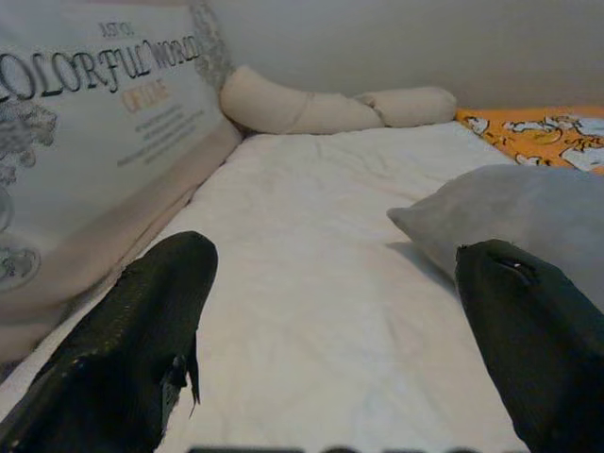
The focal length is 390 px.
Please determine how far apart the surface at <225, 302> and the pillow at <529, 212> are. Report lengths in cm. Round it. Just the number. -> 36
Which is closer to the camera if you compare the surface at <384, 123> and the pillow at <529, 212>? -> pillow at <529, 212>
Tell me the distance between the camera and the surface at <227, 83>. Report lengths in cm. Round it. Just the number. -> 118
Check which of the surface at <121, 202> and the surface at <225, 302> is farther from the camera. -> surface at <121, 202>
